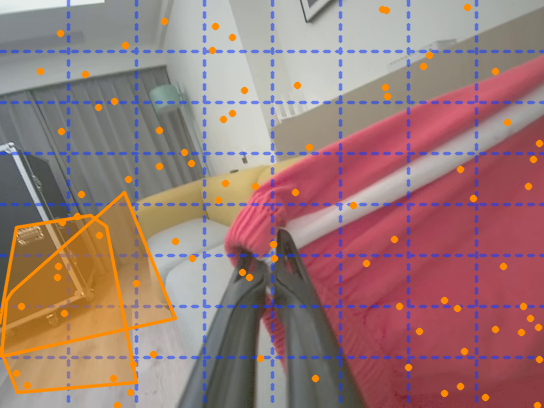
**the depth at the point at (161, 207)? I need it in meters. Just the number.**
2.48

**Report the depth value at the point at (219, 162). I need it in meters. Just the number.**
2.84

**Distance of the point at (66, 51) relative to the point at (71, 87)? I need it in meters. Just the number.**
0.34

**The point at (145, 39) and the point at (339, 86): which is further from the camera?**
point at (145, 39)

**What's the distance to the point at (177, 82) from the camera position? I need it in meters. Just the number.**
3.14

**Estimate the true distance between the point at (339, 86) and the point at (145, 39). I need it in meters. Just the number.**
2.64

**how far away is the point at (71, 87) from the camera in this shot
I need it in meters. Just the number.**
2.86

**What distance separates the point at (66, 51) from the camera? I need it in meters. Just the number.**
2.78

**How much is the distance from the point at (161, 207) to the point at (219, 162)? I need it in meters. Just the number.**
0.73

